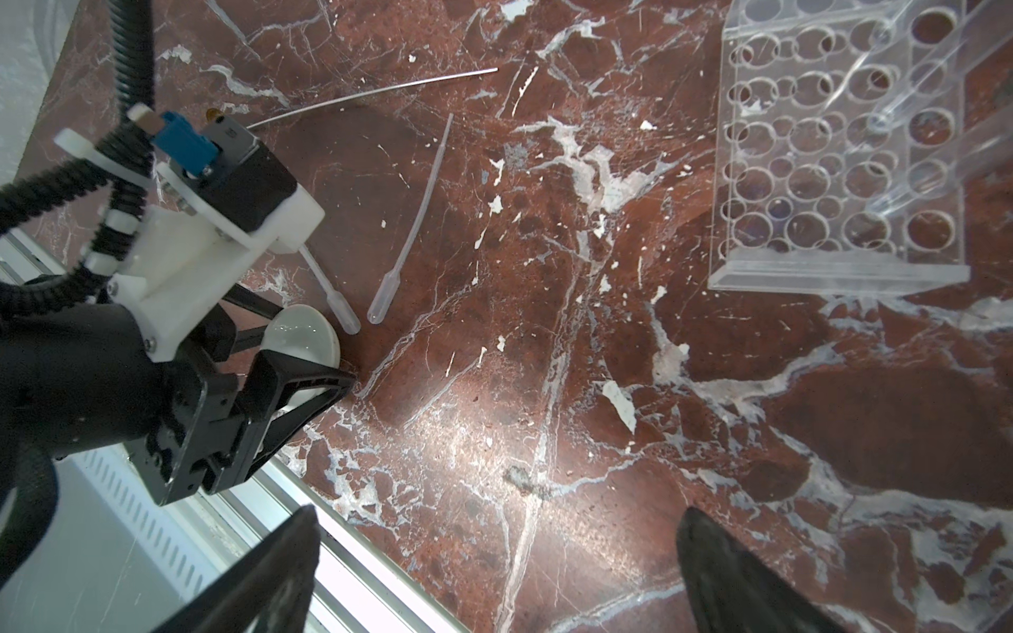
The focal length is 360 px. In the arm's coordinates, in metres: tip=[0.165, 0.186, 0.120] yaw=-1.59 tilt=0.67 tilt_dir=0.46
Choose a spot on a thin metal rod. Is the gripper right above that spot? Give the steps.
Thin metal rod: pixel (487, 71)
Spot straight below the gripper: (558, 438)
Offset right in the image: about -0.040 m
Offset up in the image: about 0.218 m
Image right, in the arm's axes = (cos(yaw), sin(yaw)) = (cos(-1.59), sin(-1.59)) = (-0.019, -1.000)
Image up, in the arm's axes = (-sin(yaw), cos(yaw)) = (1.000, -0.019)
Move = offset right * image right + offset up * image up = -0.040 * (-0.019, -1.000) + 0.218 * (1.000, -0.019) = (0.219, 0.036) m
Goal = tip + move = (0.165, 0.186) + (0.219, 0.036) = (0.384, 0.222) m
Length of the move = sqrt(0.219^2 + 0.036^2) = 0.222 m
Lined up (within 0.02 m)? 0.222 >= 0.02, so no
